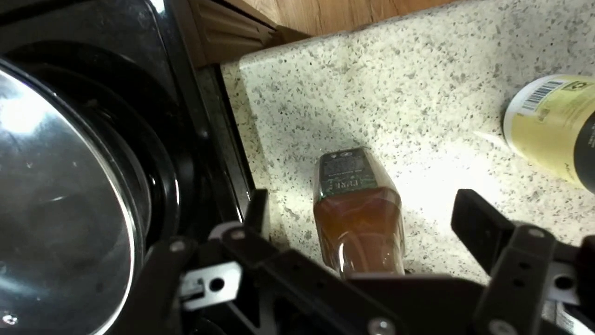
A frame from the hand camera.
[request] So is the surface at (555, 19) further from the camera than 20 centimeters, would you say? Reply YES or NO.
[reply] YES
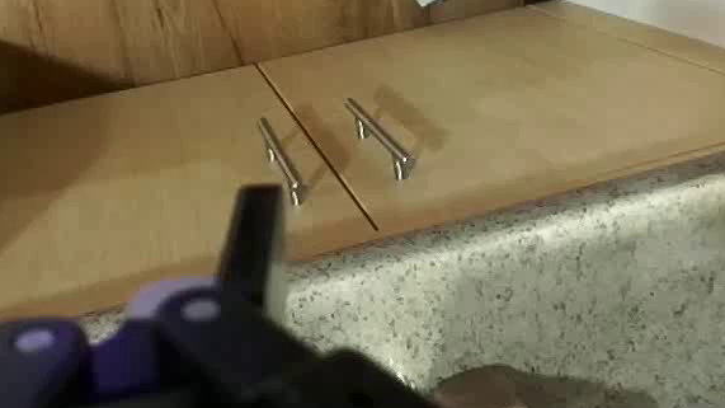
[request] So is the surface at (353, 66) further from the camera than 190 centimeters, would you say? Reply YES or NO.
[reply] NO
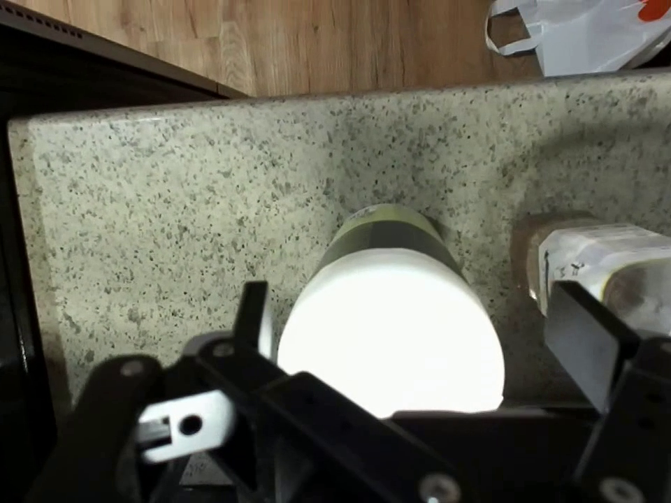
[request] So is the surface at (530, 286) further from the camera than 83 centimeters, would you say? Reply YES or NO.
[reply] NO
